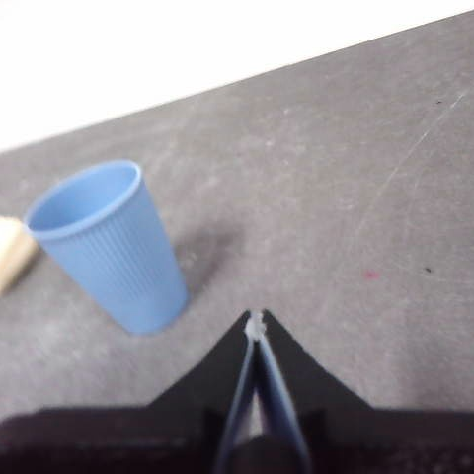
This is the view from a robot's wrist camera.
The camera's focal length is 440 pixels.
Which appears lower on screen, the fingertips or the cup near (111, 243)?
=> The fingertips
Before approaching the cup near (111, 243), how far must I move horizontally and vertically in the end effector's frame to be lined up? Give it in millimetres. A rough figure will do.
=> Left 89 mm / down 31 mm
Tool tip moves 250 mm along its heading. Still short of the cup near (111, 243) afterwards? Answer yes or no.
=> No
